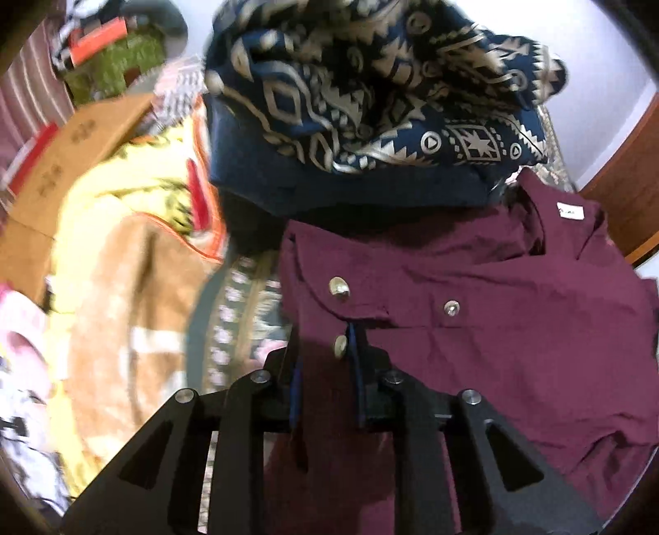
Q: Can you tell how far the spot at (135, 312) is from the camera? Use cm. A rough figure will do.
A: around 16 cm
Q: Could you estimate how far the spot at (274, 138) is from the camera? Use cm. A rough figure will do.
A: around 11 cm
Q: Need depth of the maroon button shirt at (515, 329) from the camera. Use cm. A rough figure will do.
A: around 14 cm
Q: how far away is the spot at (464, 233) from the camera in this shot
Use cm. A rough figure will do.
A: around 17 cm
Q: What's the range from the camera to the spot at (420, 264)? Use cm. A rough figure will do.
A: around 15 cm
